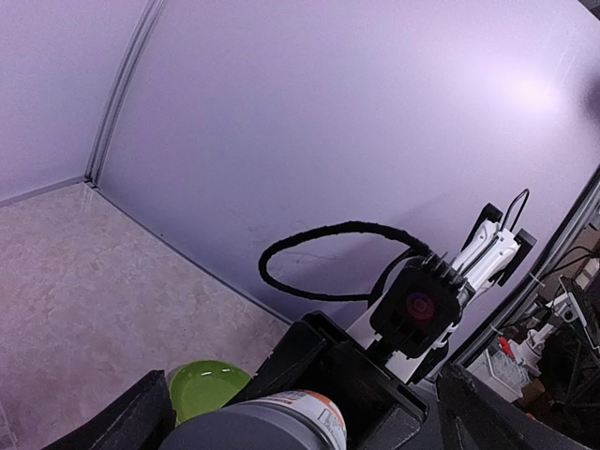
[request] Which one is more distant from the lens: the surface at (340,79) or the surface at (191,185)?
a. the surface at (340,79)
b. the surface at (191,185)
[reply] b
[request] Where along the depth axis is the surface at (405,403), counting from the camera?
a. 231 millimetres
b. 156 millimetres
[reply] b
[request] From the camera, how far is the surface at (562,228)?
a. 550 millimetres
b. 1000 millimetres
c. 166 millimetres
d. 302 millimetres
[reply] a
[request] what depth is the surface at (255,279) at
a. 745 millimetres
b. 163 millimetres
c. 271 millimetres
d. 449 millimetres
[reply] a
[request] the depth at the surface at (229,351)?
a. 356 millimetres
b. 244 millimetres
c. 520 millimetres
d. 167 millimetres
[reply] c
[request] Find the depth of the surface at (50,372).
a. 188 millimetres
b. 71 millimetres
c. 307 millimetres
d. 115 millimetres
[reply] c
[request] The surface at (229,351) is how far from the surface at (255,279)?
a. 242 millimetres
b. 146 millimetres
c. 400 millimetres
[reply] a
